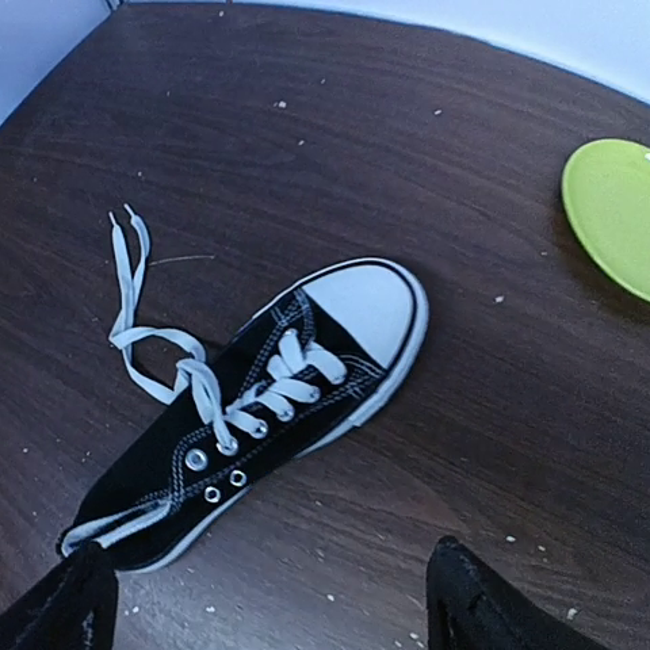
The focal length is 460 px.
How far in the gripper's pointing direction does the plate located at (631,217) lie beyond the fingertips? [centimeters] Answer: 21.4cm.
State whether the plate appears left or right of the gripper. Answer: Right.
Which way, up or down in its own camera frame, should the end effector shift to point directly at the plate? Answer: Up.
